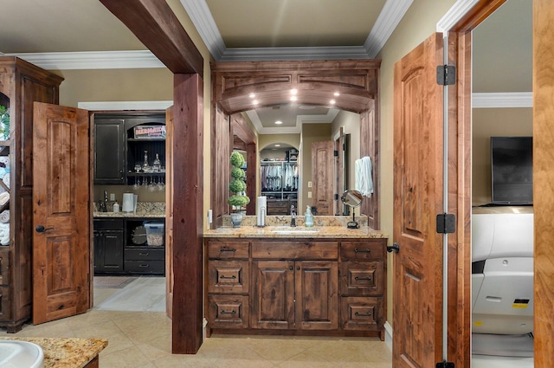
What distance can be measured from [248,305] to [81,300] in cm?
190

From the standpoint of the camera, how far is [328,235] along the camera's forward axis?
2746mm

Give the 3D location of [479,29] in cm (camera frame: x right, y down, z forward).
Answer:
(149, -113, 228)

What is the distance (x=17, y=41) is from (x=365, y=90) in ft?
11.5

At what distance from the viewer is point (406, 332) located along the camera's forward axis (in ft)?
6.54

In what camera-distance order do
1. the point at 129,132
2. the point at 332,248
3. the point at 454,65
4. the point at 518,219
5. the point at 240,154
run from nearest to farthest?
the point at 454,65 < the point at 518,219 < the point at 332,248 < the point at 240,154 < the point at 129,132

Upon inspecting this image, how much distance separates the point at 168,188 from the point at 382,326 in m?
2.47

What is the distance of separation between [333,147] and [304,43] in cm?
115

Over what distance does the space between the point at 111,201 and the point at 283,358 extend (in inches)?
148

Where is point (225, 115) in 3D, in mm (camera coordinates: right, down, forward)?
(-564, -748, 3393)

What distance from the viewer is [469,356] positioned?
1709 millimetres

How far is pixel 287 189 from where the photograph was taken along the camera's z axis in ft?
11.6

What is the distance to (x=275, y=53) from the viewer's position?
314 centimetres

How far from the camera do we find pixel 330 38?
2957 mm

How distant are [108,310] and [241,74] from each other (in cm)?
290

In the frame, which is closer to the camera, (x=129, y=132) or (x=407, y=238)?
(x=407, y=238)

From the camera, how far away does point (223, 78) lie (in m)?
3.03

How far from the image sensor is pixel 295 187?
3.53 m

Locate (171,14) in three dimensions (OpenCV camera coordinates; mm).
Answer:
(-672, -1083, 1979)

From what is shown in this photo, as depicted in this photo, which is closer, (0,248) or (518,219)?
(518,219)

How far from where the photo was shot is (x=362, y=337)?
9.21 ft

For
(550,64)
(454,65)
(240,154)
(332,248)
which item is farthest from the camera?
(240,154)

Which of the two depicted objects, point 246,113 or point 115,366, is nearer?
point 115,366
